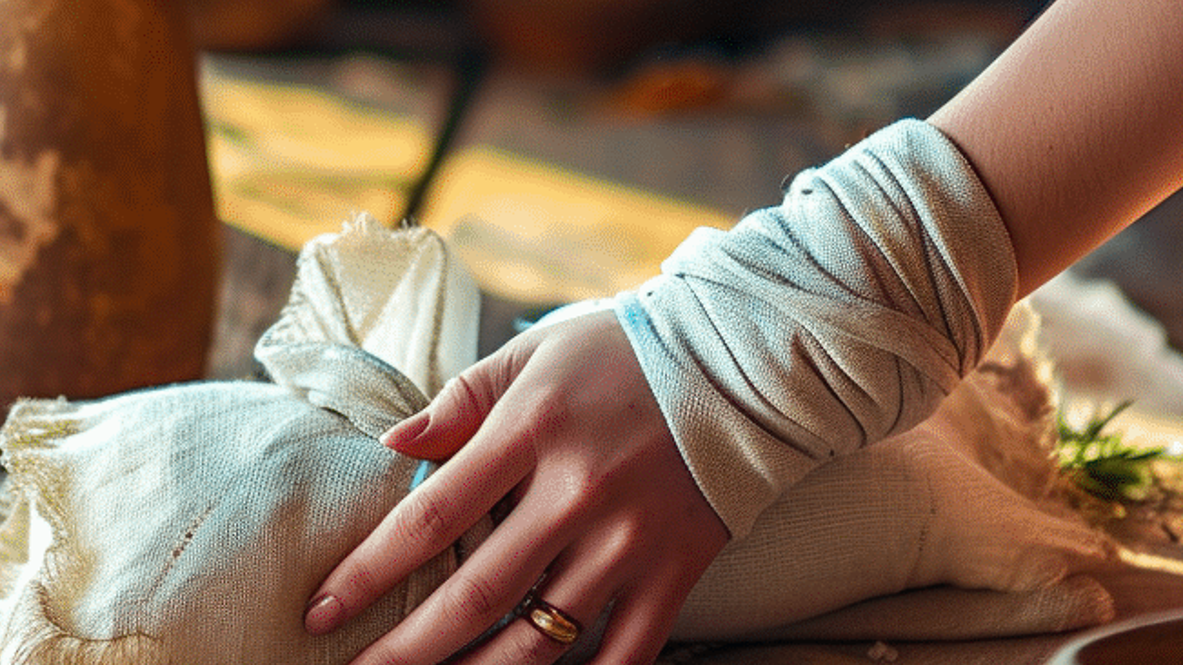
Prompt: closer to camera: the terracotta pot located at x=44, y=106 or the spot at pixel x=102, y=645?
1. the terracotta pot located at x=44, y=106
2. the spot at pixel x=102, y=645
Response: 2. the spot at pixel x=102, y=645

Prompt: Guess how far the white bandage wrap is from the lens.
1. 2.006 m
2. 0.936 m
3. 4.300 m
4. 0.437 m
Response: 2. 0.936 m

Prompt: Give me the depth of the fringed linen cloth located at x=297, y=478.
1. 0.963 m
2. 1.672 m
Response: 1. 0.963 m

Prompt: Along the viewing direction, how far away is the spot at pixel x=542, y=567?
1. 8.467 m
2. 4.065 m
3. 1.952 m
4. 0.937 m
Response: 4. 0.937 m

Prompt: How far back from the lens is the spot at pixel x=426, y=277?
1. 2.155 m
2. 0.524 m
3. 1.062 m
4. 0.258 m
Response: 3. 1.062 m

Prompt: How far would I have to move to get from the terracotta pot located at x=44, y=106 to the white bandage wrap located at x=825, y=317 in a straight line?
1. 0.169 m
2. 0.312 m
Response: 2. 0.312 m

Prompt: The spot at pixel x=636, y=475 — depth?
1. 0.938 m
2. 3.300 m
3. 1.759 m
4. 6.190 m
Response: 1. 0.938 m

